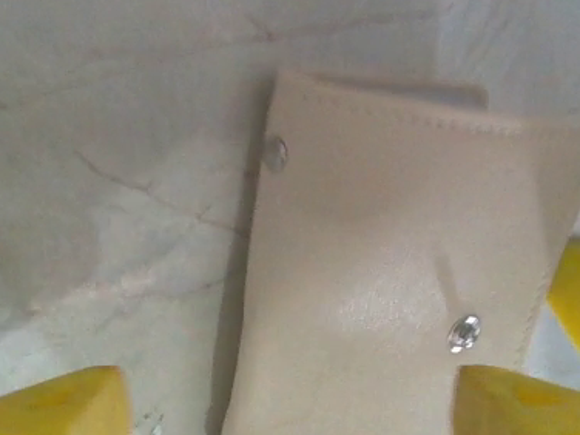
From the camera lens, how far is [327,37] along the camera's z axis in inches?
5.15

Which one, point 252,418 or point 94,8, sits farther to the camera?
point 252,418

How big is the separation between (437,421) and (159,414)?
0.079 metres

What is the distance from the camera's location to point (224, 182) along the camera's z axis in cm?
12.6

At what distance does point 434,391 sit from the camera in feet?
0.547

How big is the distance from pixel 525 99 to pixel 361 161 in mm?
97

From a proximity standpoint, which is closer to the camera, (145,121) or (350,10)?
(145,121)

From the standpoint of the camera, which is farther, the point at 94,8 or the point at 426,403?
the point at 426,403

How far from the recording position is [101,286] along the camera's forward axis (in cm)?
11.5

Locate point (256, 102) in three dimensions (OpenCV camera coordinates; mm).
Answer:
(-7, -24, 124)

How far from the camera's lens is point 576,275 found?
16.4 centimetres

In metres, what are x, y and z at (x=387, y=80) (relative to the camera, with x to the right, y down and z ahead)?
(0.024, -0.034, 0.149)

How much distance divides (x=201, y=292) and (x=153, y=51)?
53mm

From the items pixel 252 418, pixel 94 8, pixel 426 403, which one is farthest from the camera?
pixel 426 403

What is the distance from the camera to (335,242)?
132 millimetres

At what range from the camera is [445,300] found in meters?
0.154

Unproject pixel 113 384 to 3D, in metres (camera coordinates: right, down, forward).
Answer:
(-0.025, 0.024, 0.088)

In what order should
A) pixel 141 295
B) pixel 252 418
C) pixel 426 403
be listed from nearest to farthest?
pixel 141 295 < pixel 252 418 < pixel 426 403

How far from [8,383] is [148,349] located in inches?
1.10

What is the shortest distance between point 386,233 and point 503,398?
61mm

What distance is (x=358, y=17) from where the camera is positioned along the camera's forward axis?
135mm

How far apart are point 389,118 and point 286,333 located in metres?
0.052

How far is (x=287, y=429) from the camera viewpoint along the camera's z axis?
5.81 inches
